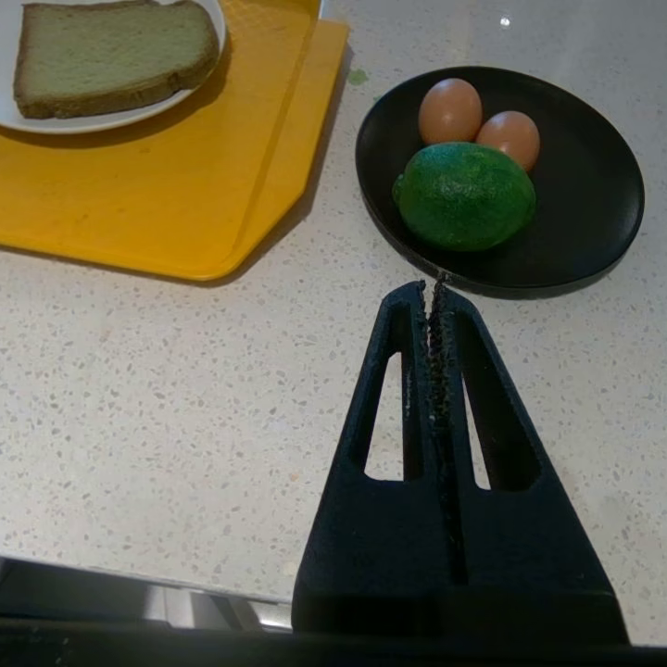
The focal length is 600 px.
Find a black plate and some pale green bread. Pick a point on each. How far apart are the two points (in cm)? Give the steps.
Black plate: at (573, 242), depth ≈ 39.9 cm
Pale green bread: at (112, 54), depth ≈ 41.5 cm
Gap in the image plane ≈ 34.4 cm
Depth gap = 41.5 − 39.9 = 1.6 cm
Distance = √(gap in the image plane² + depth gap²) = √(34.4² + 1.6²) = 34.4 cm
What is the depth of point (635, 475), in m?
0.337
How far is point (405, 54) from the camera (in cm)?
48.2
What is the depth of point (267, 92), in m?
0.447
